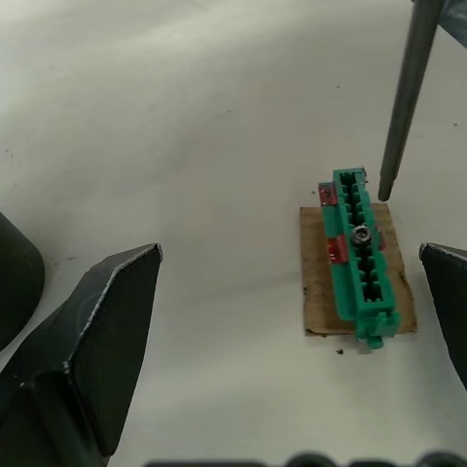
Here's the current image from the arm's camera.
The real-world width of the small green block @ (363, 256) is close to 1.3 centimetres.
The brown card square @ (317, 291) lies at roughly 9.8 centimetres from the camera.
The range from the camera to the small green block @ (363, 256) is 9.2 centimetres.
